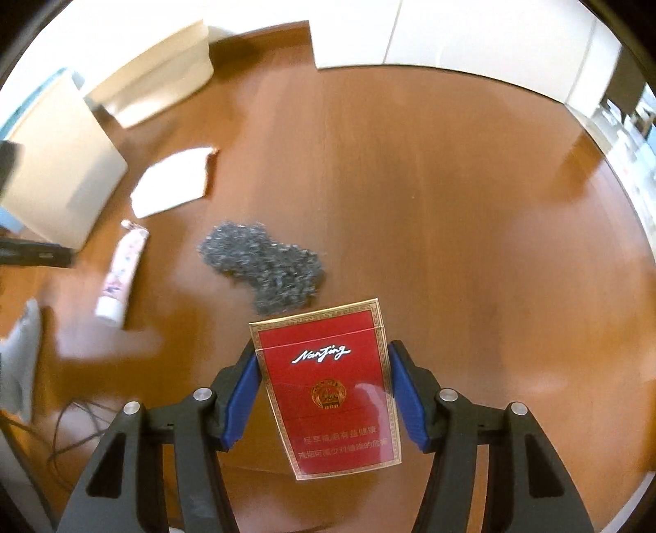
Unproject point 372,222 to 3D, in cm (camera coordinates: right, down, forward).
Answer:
(3.8, -4.7, 19.8)

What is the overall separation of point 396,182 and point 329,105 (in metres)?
0.167

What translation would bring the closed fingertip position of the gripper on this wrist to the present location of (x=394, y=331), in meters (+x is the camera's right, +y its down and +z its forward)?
(0.046, -0.002, 0.034)

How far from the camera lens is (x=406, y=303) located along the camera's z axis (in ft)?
0.559

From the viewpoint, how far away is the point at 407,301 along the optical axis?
0.170 metres

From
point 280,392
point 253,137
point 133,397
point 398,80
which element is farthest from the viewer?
point 398,80

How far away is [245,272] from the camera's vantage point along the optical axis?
0.622 ft

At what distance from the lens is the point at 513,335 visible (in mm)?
151

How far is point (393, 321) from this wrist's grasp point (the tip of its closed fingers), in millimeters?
59

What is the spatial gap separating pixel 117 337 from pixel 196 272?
0.384ft

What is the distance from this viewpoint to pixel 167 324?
0.596 ft

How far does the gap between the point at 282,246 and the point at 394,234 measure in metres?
0.088

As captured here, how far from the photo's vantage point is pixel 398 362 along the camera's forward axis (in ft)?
0.304

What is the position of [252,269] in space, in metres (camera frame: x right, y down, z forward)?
(-0.055, -0.009, 0.189)

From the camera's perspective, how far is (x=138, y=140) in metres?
0.330

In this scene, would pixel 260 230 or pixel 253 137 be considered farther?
pixel 253 137

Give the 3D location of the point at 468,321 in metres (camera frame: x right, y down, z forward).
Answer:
(0.103, 0.029, 0.160)

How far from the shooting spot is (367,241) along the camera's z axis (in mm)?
192

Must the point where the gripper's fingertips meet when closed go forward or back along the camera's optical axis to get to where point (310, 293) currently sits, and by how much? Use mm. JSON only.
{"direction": "forward", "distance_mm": 50}

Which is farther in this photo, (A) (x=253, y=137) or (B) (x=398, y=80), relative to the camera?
(B) (x=398, y=80)

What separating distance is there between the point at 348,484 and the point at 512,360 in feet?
0.481

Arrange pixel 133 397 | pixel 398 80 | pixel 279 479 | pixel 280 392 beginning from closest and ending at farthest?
1. pixel 280 392
2. pixel 279 479
3. pixel 133 397
4. pixel 398 80

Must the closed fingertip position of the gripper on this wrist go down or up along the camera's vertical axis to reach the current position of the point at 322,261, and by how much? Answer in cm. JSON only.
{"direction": "up", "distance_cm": 5.1}

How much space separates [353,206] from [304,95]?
233 millimetres

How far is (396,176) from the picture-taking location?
21.6cm

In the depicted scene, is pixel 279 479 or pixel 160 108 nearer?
pixel 279 479
